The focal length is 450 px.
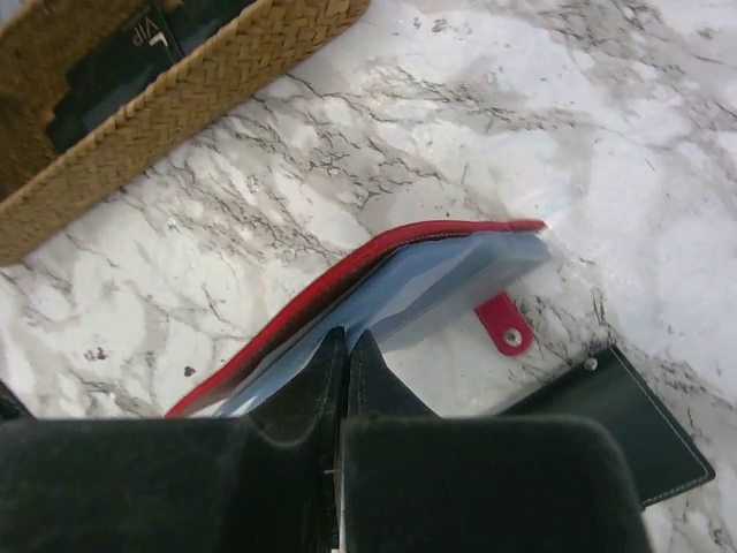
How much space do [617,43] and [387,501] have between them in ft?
0.887

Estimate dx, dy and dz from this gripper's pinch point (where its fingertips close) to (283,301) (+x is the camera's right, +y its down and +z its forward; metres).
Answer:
(-0.052, -0.006, 0.146)

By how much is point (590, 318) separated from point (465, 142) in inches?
4.71

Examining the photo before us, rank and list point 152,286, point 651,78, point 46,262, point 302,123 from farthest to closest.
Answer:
point 46,262
point 152,286
point 302,123
point 651,78

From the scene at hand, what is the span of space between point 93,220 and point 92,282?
4.7 centimetres

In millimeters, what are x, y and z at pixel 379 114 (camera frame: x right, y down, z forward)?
(4, -97, 264)

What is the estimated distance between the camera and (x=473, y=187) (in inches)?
10.05

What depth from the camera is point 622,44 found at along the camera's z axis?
0.227m

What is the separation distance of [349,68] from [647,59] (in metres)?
0.158

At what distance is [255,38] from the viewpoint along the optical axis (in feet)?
0.741

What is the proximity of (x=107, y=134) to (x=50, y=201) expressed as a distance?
0.072 metres

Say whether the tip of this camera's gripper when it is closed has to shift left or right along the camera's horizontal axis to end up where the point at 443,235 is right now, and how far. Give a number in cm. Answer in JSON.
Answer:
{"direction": "right", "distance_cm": 3.0}

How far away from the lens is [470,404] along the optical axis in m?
0.271

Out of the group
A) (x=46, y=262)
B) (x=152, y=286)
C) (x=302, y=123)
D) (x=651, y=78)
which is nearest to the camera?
(x=651, y=78)

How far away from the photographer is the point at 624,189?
0.235m

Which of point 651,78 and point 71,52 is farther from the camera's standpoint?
point 71,52

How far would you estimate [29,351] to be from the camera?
36.3 centimetres

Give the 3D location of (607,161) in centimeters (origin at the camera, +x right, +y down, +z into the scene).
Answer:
(12.4, -6.2, 23.6)

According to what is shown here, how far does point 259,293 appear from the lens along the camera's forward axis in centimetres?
29.9

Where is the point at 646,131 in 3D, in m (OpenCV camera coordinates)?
(0.141, -0.076, 0.229)

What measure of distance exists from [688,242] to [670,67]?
88mm

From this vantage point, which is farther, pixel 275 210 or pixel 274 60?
pixel 275 210

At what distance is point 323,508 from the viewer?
6.3 centimetres

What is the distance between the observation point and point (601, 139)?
0.771 feet

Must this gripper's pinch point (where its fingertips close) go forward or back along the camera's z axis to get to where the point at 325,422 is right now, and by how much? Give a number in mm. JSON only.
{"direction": "back", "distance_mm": 73}

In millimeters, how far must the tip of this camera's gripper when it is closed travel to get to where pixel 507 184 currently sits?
148

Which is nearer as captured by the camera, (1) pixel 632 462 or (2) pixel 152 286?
(1) pixel 632 462
